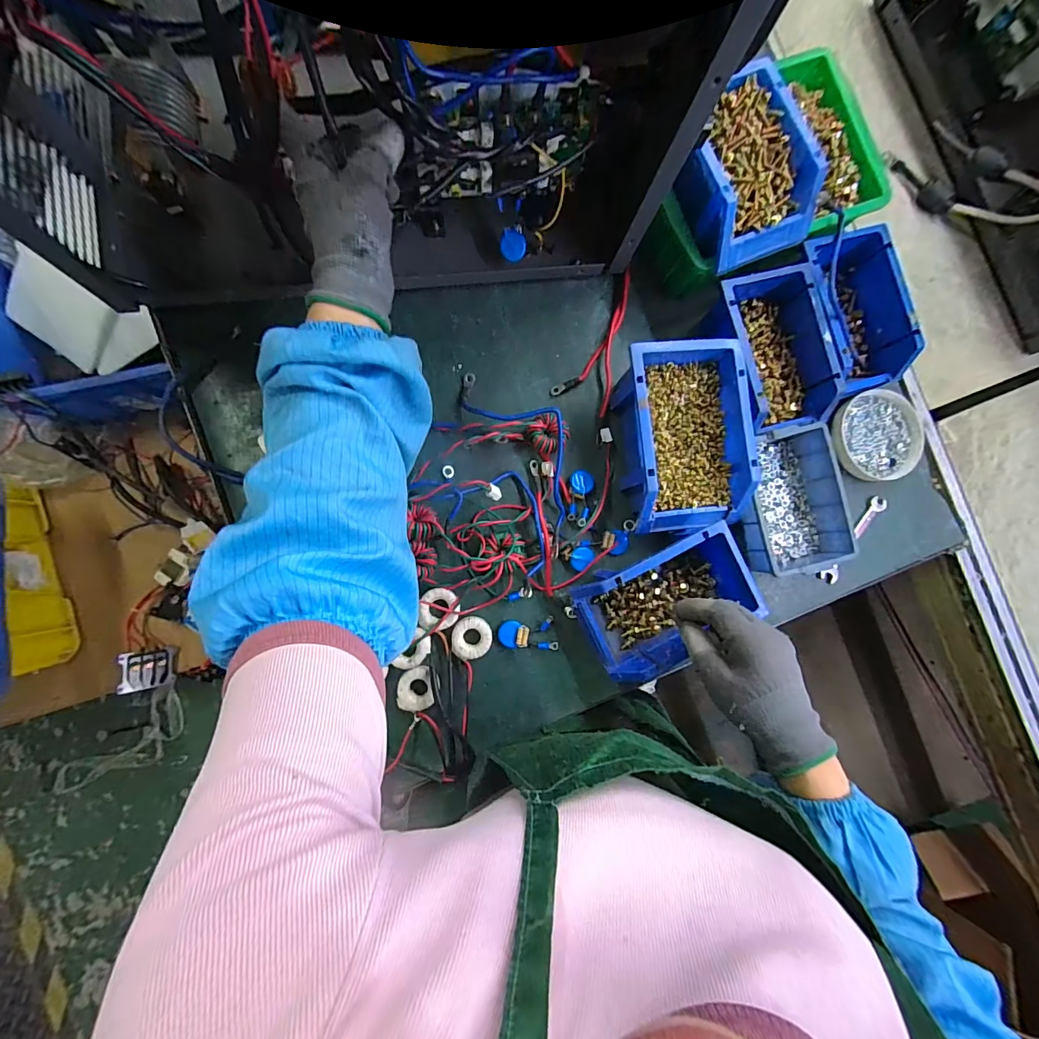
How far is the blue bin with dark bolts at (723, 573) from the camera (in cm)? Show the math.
Endpoints: (593, 644), (749, 569)
Actual size ≈ 17.3 cm
Size in pixels = √((749 − 593)² + (644 − 569)²) = 173 px
Focal length ≈ 450 px
Depth = focal length × actual size / size in pixels = 450 × 17.3 / 173 = 45.0 cm
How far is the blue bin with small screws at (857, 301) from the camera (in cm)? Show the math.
Endpoints: (848, 231), (888, 383)
Actual size ≈ 17.6 cm
Size in pixels = √((888 − 848)² + (383 − 231)²) = 157 px
Depth = focal length × actual size / size in pixels = 450 × 17.6 / 157 = 50.4 cm
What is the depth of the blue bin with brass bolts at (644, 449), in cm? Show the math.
Endpoints: (687, 340), (687, 532)
Actual size ≈ 19.9 cm
Size in pixels = 532 − 340 = 192 px
Depth = focal length × actual size / size in pixels = 450 × 19.9 / 192 = 46.6 cm
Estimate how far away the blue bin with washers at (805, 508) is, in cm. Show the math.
Endpoints: (803, 427), (803, 572)
Actual size ≈ 15.7 cm
Size in pixels = 572 − 427 = 145 px
Depth = focal length × actual size / size in pixels = 450 × 15.7 / 145 = 48.7 cm
